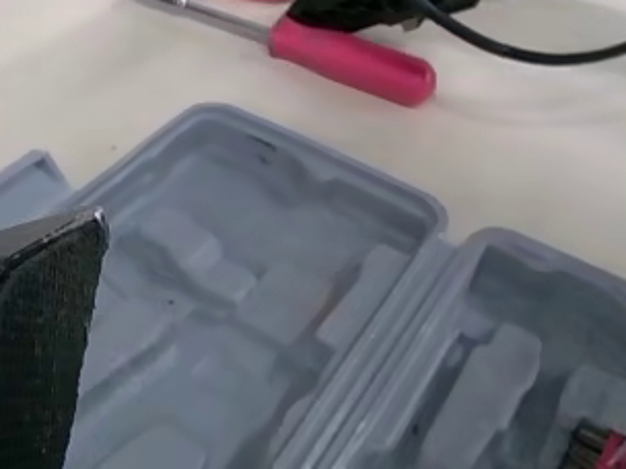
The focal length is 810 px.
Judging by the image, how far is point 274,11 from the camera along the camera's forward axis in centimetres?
44.4

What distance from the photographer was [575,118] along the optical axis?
0.40m

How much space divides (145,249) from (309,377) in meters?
0.08

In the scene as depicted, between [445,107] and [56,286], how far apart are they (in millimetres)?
330

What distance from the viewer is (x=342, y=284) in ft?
0.96

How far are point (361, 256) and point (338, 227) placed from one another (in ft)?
0.06

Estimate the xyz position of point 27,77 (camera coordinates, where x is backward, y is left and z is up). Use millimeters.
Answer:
(-373, 133, 74)

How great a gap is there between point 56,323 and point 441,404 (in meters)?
0.19

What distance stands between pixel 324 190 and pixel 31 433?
24.9cm

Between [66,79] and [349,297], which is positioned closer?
[349,297]

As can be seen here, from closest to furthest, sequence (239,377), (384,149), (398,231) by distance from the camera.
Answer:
(239,377) < (398,231) < (384,149)

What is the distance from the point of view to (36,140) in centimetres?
33.9

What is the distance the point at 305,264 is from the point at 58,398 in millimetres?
215

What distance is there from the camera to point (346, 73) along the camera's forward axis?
39.5 centimetres

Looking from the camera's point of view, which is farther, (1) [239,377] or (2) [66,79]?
(2) [66,79]

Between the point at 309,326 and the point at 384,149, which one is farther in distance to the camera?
the point at 384,149

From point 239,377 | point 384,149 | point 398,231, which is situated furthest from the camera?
point 384,149

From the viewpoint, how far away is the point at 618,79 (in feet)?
1.41

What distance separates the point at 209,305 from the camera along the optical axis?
279mm

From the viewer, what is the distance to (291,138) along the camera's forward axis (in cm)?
33.1

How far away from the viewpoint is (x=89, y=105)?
36.2cm

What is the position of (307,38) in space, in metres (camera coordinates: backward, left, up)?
(-0.402, 0.002, 0.100)

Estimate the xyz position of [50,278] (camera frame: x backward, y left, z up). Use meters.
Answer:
(-0.082, 0.026, -0.004)
